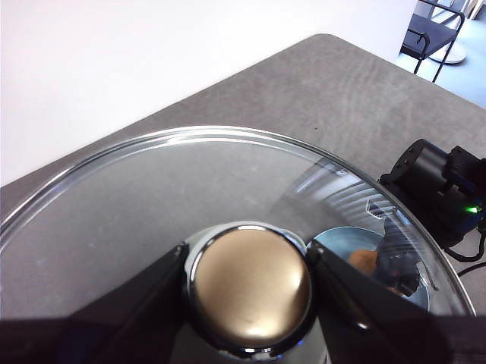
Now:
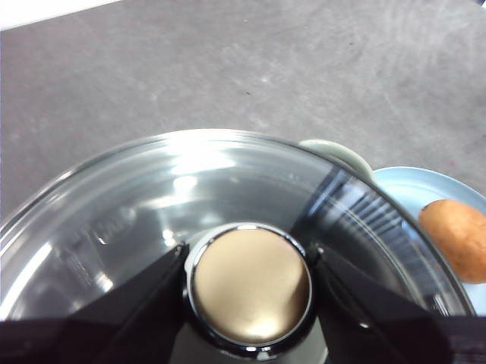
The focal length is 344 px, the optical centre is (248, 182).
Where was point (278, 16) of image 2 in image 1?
[262, 113]
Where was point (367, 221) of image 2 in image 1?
hidden
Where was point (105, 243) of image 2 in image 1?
hidden
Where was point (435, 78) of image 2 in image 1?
[378, 149]
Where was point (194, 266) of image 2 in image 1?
moved
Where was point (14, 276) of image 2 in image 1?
hidden
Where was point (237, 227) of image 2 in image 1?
moved
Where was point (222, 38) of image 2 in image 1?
hidden
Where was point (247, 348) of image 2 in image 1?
moved
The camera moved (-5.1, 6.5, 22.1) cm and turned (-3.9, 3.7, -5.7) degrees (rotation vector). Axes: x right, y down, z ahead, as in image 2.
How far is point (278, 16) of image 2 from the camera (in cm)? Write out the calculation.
In image 1: (262, 113)
Lens distortion: small
Without the rotation = (262, 113) rotated by (3.9, -3.7, 5.7) degrees = (248, 89)
Shift in y = 89 - 16 = 73 px
Pixels from centre = 89 - 182 = -93 px
Depth = (focal length × move down - pixels from centre × move ahead) / shift = (344 × 6.5 - (-93) × 22.1) / 73 = (2236 - (-2055.3)) / 73 = 4291.3 / 73 = 58.8 cm
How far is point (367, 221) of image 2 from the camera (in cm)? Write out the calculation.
In image 1: hidden, so can't triangulate
Depth ≈ 19.5 cm
